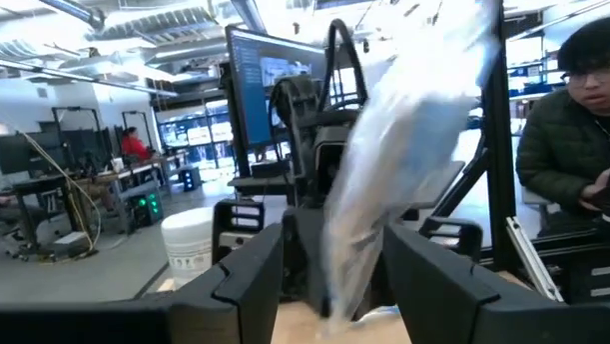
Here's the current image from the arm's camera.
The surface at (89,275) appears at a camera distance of 3.07 meters.
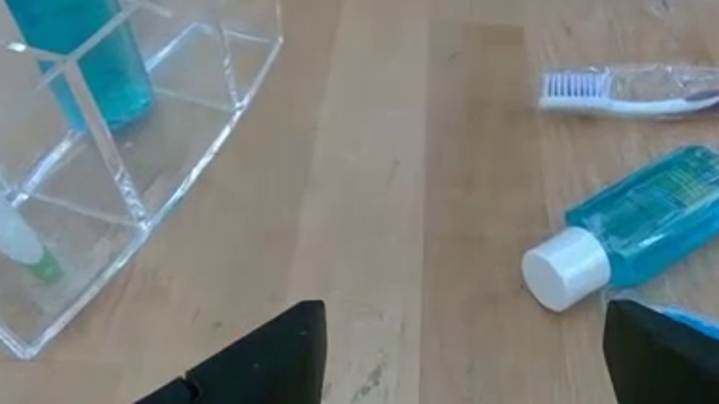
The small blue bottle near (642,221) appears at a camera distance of 0.20 meters.
